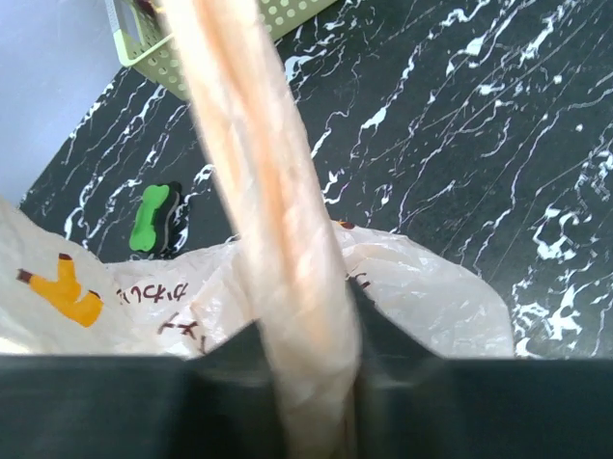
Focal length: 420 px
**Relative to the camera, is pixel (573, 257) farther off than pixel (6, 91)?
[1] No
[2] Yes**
[1]

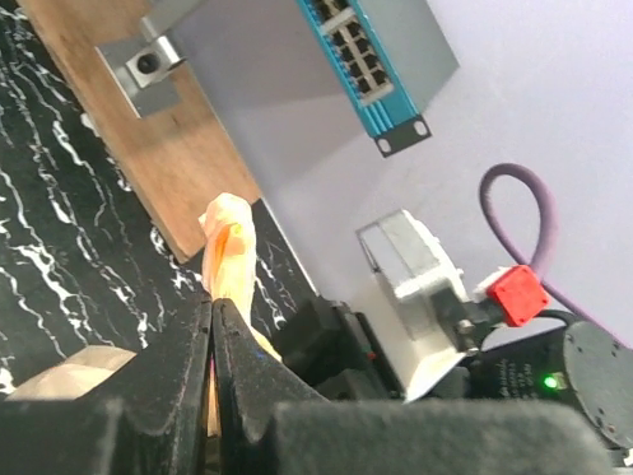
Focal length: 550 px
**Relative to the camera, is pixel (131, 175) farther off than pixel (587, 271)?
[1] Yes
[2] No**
[2]

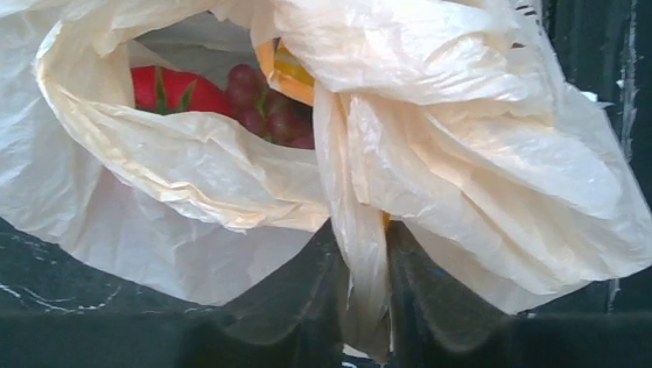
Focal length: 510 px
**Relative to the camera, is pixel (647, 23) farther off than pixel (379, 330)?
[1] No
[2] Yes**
[2]

